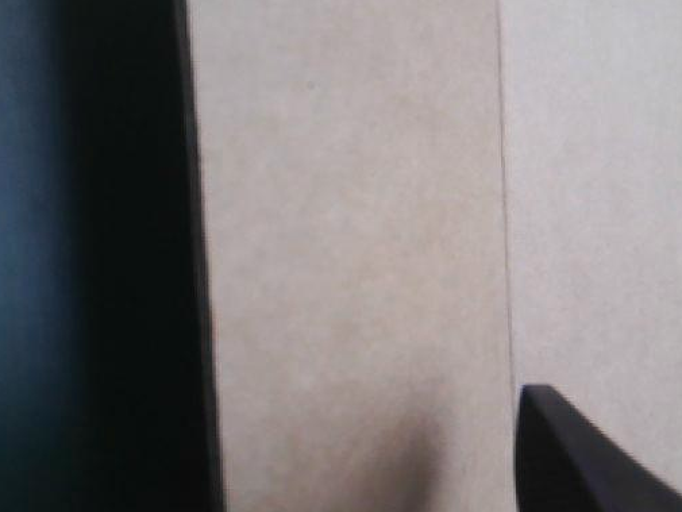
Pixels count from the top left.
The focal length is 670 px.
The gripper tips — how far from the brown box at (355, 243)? roughly 0.038 m
